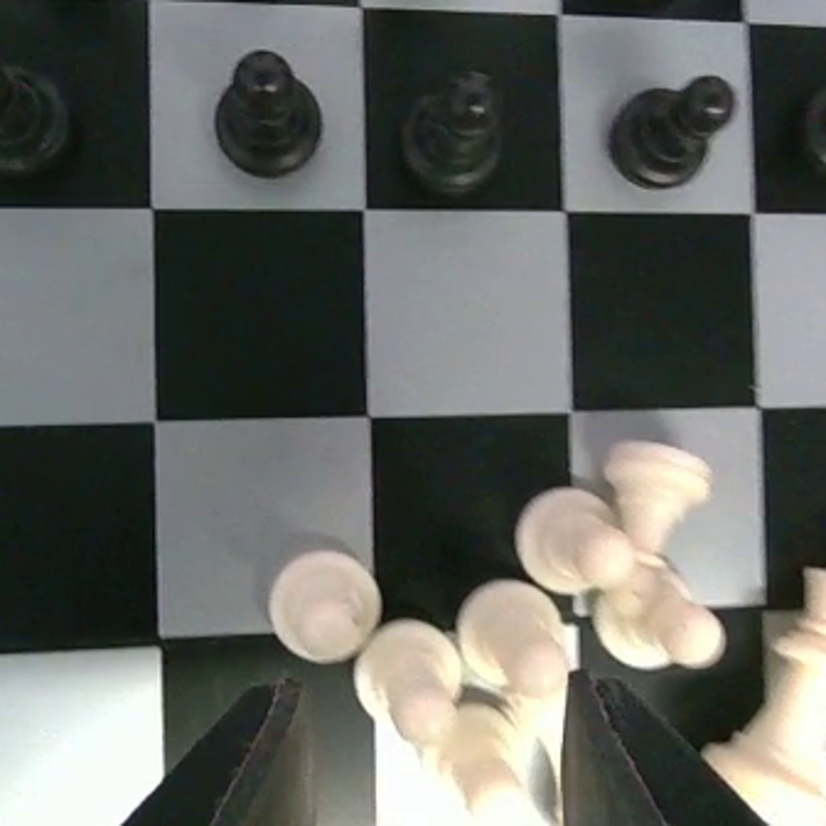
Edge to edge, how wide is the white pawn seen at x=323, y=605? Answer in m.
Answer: 0.015 m.
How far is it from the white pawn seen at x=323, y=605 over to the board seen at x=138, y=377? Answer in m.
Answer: 0.043 m.
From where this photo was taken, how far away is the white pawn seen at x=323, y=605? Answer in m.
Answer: 0.139 m.
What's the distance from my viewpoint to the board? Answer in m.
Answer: 0.142 m.
